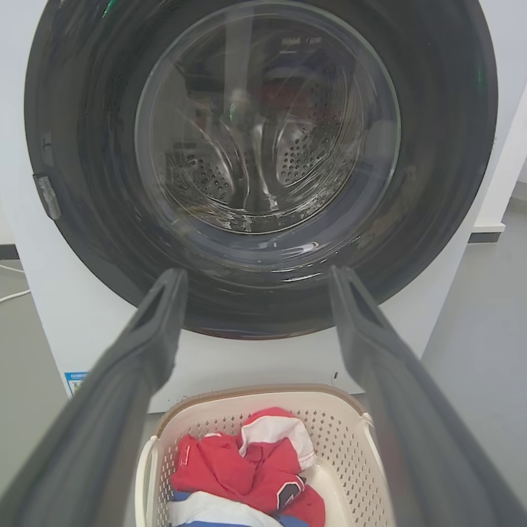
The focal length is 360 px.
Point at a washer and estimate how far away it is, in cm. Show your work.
Location: (242, 141)
Edge pixels: (4, 205), (473, 205)
Apparent size = 473 - 4 = 469 px
Physical size ≈ 54.0 cm
Depth = focal length × physical size / apparent size = 360 × 54.0 / 469 = 41.4 cm
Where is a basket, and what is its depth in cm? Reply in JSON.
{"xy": [346, 473], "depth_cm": 53.4}
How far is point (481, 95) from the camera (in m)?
0.363
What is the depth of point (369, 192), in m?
0.460
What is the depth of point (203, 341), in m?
0.539
